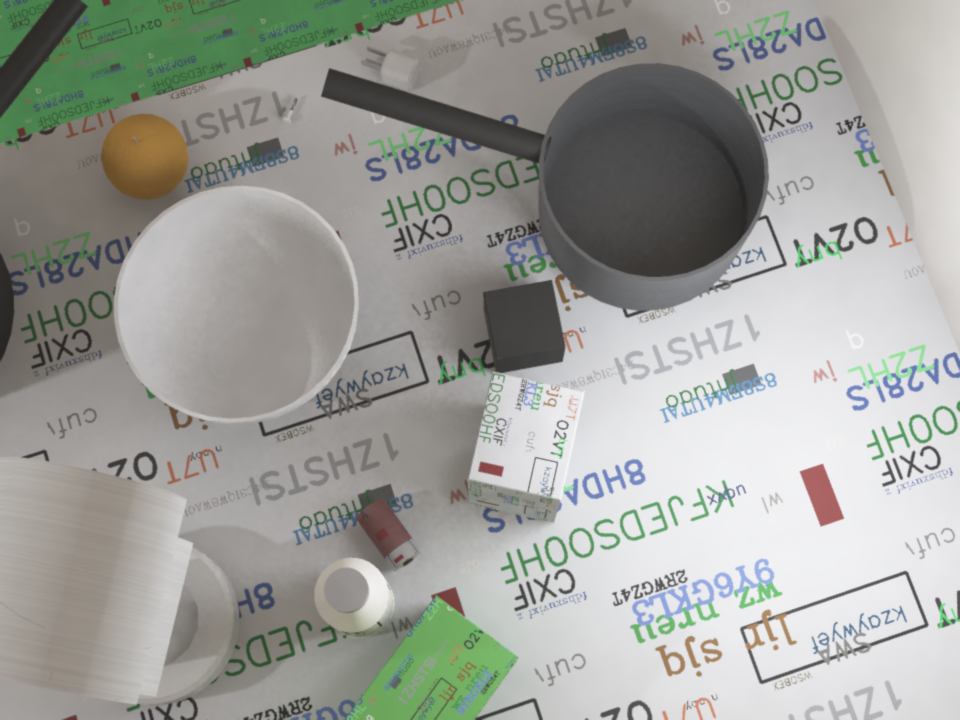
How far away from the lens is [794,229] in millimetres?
1280

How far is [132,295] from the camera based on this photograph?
1214mm

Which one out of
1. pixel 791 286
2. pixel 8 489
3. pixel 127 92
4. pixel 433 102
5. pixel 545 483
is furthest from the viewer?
pixel 127 92

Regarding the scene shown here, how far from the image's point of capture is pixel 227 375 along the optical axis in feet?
4.101

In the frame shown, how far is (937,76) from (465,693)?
544 mm

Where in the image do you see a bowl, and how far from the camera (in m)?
(236,305), 1.264 m

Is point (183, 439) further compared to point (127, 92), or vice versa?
point (127, 92)

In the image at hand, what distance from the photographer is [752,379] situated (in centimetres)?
125.3

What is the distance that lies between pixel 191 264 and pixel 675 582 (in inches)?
17.53

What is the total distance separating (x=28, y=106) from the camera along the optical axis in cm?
208.3

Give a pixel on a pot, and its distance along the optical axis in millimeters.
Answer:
(621,176), 1286 millimeters

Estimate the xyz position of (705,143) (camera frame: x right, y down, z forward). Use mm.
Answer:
(181, -173, 1292)

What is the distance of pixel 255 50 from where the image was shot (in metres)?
2.098

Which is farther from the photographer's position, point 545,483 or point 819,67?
point 819,67

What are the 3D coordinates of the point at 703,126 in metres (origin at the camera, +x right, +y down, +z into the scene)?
(0.177, -0.185, 1.278)

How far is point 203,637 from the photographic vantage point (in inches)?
46.31

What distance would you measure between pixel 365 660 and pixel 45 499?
1.656 ft

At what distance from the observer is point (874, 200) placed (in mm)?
1285

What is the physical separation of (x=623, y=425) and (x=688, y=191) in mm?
196
